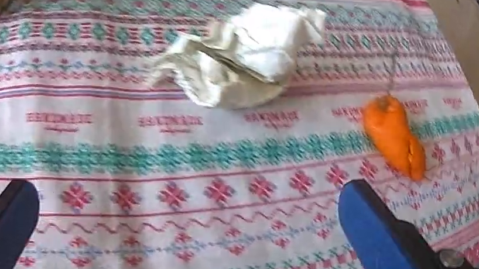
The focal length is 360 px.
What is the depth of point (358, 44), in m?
0.296
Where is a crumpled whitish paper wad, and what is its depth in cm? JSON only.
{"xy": [243, 55], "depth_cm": 21.0}
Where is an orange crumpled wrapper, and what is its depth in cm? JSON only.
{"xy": [395, 138], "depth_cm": 22.8}
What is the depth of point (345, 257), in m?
0.196
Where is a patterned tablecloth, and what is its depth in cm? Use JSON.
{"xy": [98, 159], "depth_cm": 20.3}
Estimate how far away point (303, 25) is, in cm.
19.2
